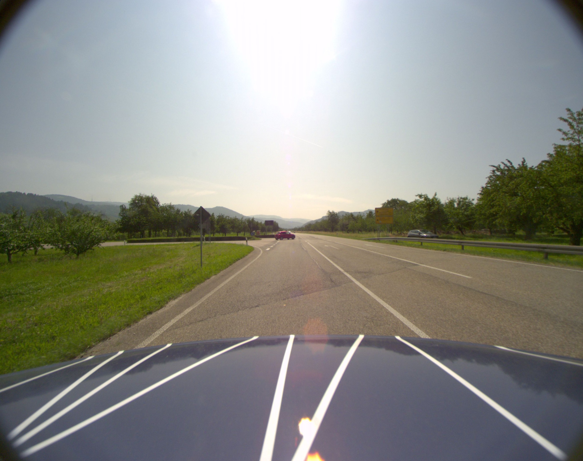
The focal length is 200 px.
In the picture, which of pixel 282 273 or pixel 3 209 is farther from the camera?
pixel 3 209

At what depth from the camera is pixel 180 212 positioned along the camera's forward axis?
243ft

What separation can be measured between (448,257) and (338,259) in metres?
6.12

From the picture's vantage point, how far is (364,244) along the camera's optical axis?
2328 centimetres

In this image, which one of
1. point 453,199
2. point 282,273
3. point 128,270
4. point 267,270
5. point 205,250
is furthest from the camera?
point 453,199

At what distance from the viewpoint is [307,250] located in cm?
1783

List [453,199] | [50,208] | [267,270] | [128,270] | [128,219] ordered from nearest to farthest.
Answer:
[267,270], [128,270], [453,199], [128,219], [50,208]

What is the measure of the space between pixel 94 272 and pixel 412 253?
714 inches

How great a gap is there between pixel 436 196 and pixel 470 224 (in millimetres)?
6874

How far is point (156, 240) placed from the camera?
36.5 meters

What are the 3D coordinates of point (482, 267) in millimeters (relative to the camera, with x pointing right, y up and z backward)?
(7567, -1401, -8178)

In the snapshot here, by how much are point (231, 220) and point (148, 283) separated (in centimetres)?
7207

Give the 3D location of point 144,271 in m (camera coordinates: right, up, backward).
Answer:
(-7.48, -1.96, -10.35)

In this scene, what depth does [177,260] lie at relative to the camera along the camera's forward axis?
14.4 meters

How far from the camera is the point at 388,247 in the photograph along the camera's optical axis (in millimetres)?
18855

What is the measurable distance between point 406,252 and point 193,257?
15417mm

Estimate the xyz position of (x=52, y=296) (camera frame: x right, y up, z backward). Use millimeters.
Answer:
(-7890, -2070, -6712)

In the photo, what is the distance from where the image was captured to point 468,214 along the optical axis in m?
26.2

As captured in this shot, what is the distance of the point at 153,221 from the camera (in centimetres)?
5913

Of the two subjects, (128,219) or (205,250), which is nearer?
(205,250)

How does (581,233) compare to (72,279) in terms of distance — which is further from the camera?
(581,233)

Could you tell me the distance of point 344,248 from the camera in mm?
18495

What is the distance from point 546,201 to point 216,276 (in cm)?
1999
